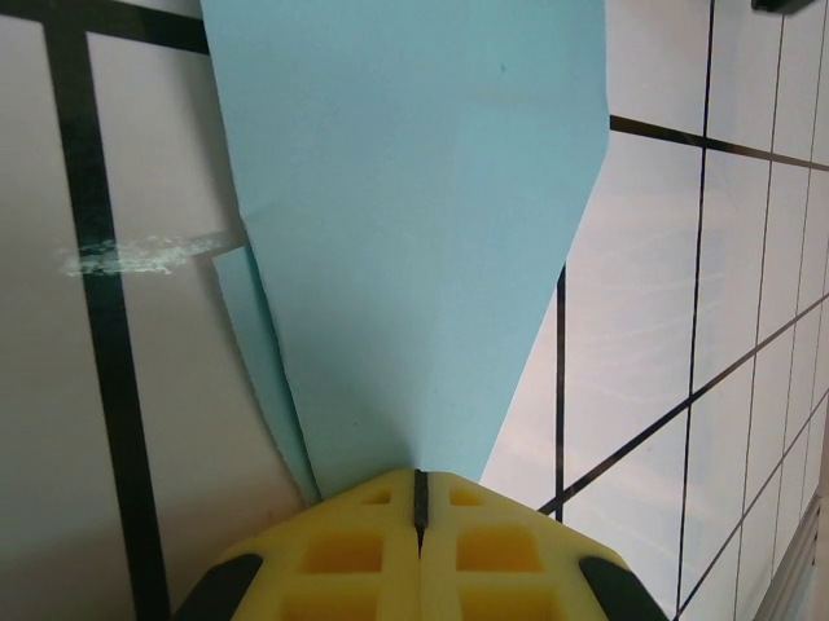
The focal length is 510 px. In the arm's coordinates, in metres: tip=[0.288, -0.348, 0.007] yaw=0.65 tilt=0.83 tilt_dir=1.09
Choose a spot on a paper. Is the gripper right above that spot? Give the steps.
Paper: pixel (240, 285)
Spot straight below the gripper: (403, 491)
Offset right in the image ~ -0.031 m
Offset up in the image ~ 0.041 m
Image right, in the arm's axes = (cos(yaw), sin(yaw)) = (cos(0.65), sin(0.65)) = (0.796, 0.605)
Image up, in the arm's axes = (-sin(yaw), cos(yaw)) = (-0.605, 0.796)
Move = offset right * image right + offset up * image up = -0.031 * (0.796, 0.605) + 0.041 * (-0.605, 0.796) = (-0.049, 0.014) m
New position = tip + move = (0.288, -0.348) + (-0.049, 0.014) = (0.239, -0.334) m
Length of the move = sqrt((-0.049)**2 + 0.014**2) = 0.051 m
Lined up (within 0.02 m)? 0.051 >= 0.02, so no
